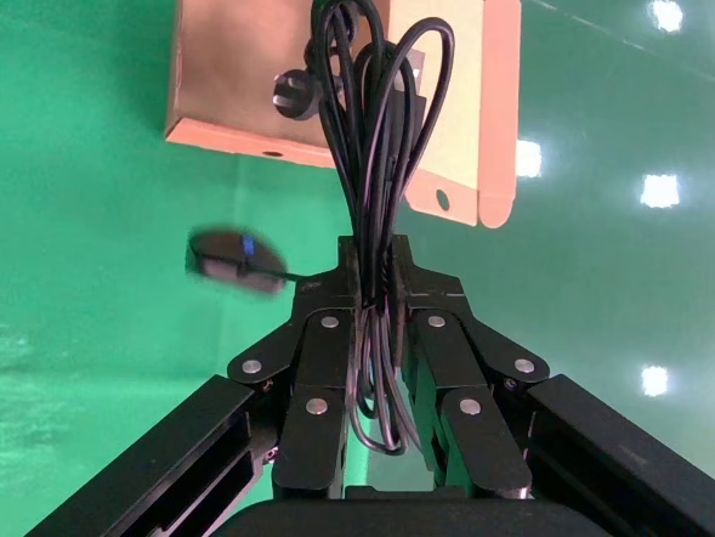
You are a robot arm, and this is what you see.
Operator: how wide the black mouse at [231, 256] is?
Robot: approximately 4.7 cm
